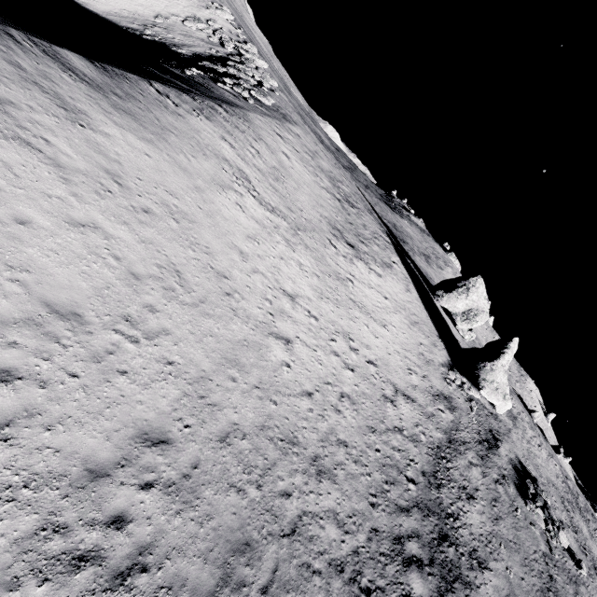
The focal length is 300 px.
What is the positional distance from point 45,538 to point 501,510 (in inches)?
1049

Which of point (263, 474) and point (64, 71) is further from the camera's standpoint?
point (64, 71)

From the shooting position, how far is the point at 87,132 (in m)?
10.9

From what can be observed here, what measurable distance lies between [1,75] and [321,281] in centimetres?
1690

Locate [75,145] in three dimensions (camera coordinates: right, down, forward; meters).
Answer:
(-7.71, -5.26, 10.30)

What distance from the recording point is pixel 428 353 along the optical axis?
28.2 m

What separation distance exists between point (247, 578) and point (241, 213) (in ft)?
50.6

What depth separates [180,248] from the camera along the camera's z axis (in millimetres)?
12328

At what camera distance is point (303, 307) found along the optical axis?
1781 cm

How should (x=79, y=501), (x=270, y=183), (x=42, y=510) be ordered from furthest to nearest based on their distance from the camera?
1. (x=270, y=183)
2. (x=79, y=501)
3. (x=42, y=510)

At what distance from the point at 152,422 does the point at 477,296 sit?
138 ft

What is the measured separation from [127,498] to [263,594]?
16.4 ft

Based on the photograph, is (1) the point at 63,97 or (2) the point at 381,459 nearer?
(1) the point at 63,97

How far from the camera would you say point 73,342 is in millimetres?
7746

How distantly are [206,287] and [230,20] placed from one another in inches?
2264

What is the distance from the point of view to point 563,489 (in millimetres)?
33562

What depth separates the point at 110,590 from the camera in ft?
20.3

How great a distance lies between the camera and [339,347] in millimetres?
18641

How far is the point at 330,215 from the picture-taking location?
27.9 metres

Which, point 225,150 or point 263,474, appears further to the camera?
point 225,150

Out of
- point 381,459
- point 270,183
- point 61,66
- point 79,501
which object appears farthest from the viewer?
point 270,183

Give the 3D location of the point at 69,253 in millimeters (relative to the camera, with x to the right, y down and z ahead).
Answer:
(-6647, -1313, 8664)

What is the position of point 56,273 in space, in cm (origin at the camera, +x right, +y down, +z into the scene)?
(-660, -67, 813)
